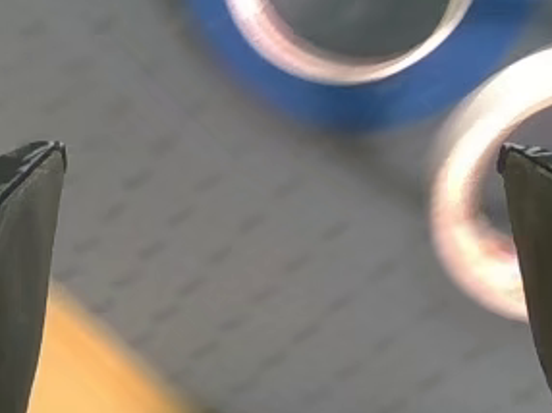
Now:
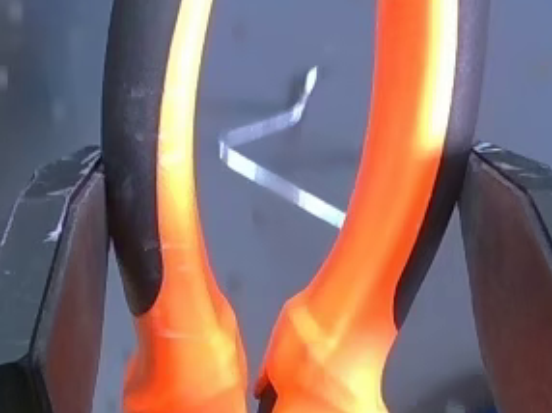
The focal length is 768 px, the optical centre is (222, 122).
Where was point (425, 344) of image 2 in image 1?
out of view
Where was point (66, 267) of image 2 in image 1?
on the gripper
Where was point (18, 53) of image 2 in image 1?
out of view
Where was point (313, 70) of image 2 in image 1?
out of view
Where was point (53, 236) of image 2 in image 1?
on the gripper
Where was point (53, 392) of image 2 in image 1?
on the gripper
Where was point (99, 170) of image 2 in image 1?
on the gripper
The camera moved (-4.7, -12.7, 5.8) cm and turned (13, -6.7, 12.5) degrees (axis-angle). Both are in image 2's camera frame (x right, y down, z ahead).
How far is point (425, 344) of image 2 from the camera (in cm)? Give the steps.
In image 1: out of view, so can't triangulate
Estimated depth ≈ 21.2 cm
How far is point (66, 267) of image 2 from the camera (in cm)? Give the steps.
In image 1: it moves with the camera, so can't triangulate
Estimated depth ≈ 9.6 cm
